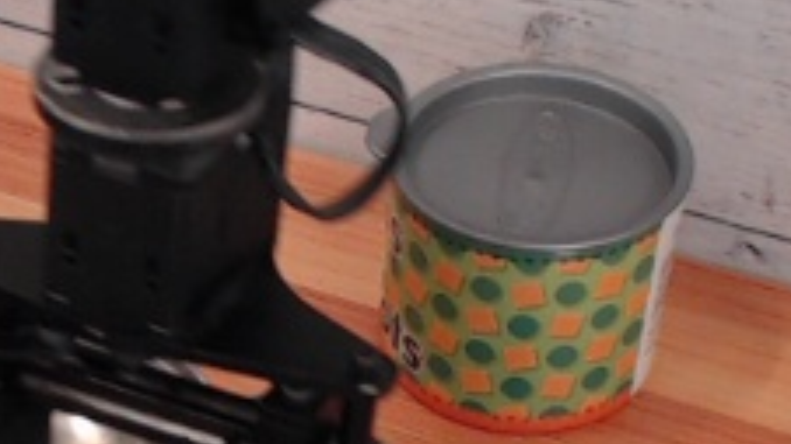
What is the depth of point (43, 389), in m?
0.412
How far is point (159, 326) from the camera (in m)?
0.382
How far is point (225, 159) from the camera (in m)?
0.374
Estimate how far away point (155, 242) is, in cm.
37.2
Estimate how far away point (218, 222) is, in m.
0.381
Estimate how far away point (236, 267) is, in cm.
39.8
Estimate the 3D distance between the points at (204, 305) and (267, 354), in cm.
1.6
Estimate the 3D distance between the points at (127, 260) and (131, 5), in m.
0.049
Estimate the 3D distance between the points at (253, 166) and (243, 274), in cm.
2.3
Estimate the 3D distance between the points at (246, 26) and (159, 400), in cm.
7.8
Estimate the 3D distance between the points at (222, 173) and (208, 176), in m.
0.006
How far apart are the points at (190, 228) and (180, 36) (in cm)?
3.7
